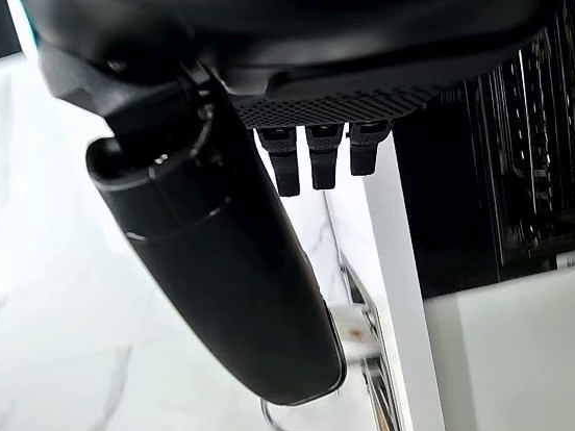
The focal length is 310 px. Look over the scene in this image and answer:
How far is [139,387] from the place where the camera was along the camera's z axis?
0.869 meters

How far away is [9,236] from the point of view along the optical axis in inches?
33.66

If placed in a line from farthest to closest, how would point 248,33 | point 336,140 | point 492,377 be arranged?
1. point 492,377
2. point 336,140
3. point 248,33

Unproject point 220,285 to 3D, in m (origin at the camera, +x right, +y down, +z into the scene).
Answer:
(-0.014, 0.014, 0.064)

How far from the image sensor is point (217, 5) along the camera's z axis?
46 millimetres

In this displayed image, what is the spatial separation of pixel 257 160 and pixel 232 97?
0.014 m

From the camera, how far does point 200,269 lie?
0.061 meters

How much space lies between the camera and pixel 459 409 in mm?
351

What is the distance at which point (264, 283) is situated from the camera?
66 mm

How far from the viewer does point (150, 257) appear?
6.1 centimetres

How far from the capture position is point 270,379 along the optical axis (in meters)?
0.082

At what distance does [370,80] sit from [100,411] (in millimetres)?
1152

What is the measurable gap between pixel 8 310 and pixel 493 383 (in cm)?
113.7

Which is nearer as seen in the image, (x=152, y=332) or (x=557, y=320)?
(x=557, y=320)

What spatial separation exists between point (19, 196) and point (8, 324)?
0.361 m

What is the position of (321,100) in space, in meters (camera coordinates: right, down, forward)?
(0.007, -0.025, 0.071)

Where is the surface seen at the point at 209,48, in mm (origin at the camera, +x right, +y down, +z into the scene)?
(-12, -26, 51)

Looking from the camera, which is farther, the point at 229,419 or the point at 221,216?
the point at 229,419

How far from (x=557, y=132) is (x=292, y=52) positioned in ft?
1.698

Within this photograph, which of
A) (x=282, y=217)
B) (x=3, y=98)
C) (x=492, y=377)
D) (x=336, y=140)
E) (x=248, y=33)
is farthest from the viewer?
(x=3, y=98)

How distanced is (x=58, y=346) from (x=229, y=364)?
3.461 ft

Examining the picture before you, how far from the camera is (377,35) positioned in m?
0.052
